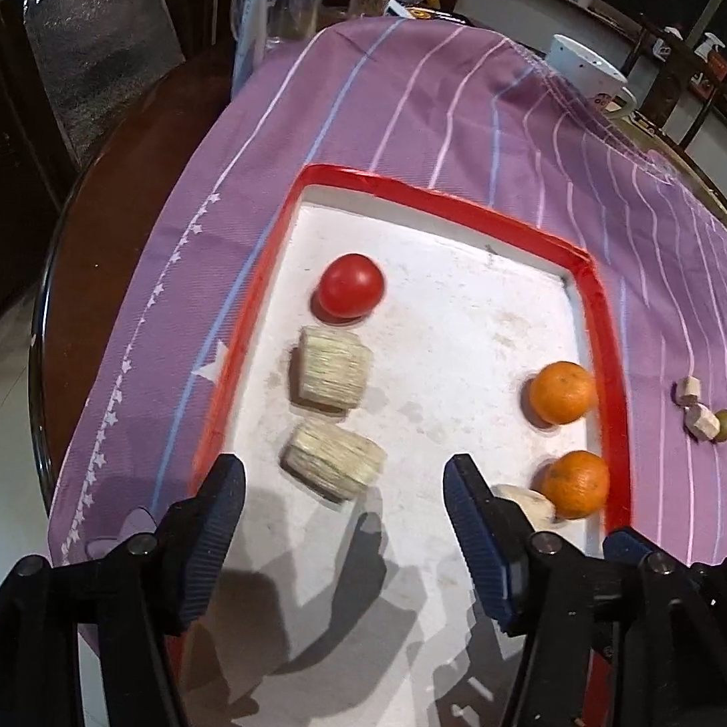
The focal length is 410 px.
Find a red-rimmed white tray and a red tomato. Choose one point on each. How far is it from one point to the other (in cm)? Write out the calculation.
Red-rimmed white tray: at (611, 366), depth ≈ 20.6 cm
Red tomato: at (350, 286), depth ≈ 19.1 cm
Difference in the image plane ≈ 15.9 cm
Depth difference = 20.6 − 19.1 = 1.5 cm
Distance = √(difference in the image plane² + depth difference²) = √(15.9² + 1.5²) = 16.0 cm
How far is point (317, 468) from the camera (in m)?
0.15
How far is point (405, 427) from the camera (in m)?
0.19
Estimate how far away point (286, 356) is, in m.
0.20
